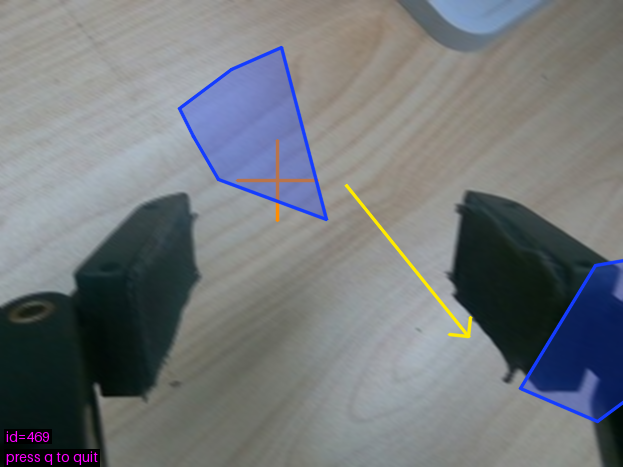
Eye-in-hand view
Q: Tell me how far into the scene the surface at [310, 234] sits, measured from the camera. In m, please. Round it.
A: 0.17m.
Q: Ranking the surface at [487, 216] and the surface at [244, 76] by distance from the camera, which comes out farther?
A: The surface at [244, 76].
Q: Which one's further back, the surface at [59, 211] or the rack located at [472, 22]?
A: The rack located at [472, 22].
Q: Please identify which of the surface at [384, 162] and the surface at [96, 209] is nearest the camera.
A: The surface at [96, 209].
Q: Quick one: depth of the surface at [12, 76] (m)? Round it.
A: 0.16m.
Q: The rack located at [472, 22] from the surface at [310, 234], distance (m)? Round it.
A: 0.13m.
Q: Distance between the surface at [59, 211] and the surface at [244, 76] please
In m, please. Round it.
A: 0.09m.
